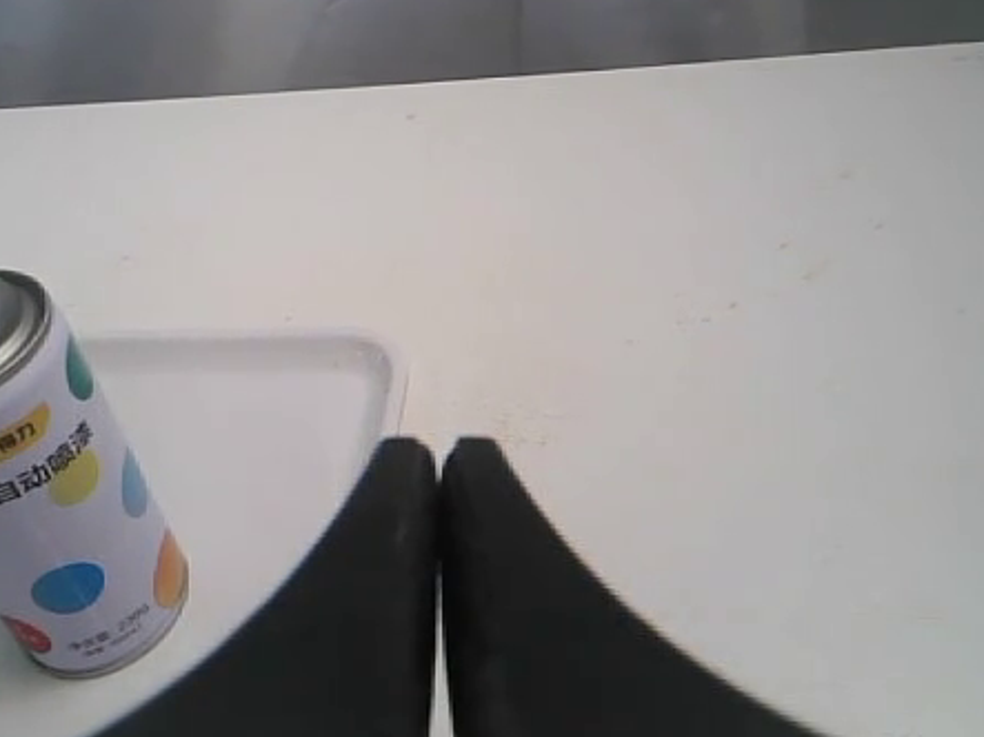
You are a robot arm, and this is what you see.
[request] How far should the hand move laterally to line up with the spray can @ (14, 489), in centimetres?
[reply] 11.6 cm to the left.
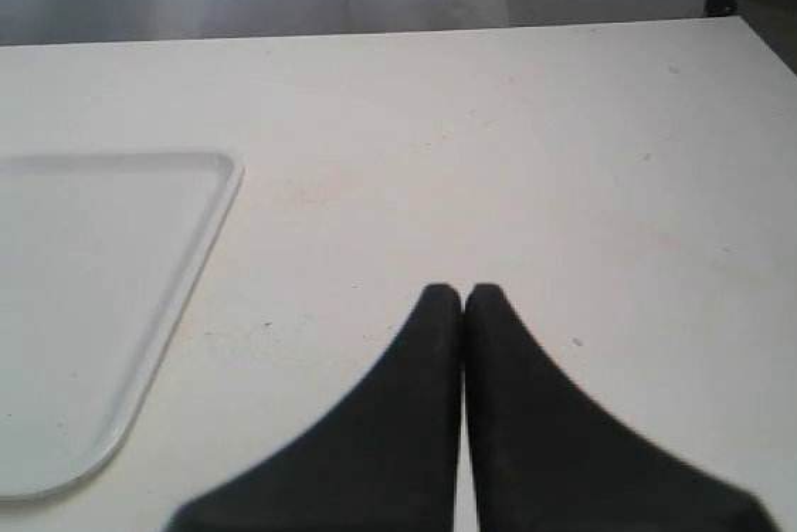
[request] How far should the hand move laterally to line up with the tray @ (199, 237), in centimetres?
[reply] 15.2 cm to the left.
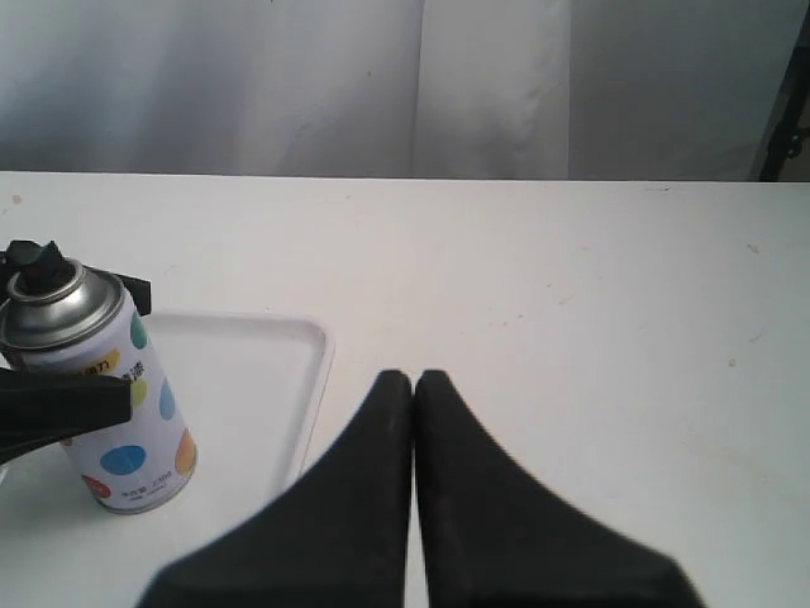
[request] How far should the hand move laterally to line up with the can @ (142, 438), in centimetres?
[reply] 13.7 cm to the left.
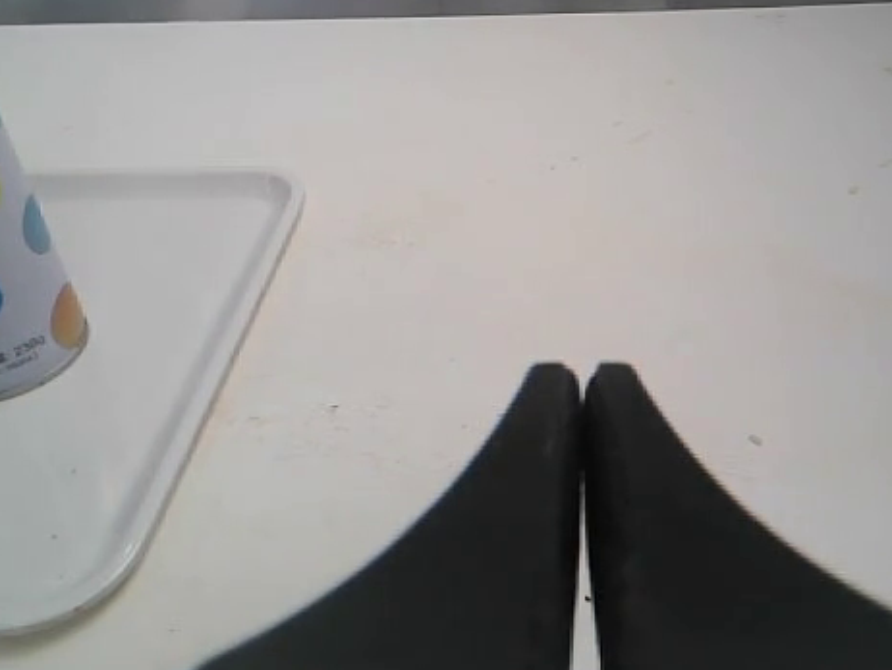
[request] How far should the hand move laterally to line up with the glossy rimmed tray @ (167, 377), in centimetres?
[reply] 15.9 cm to the left.
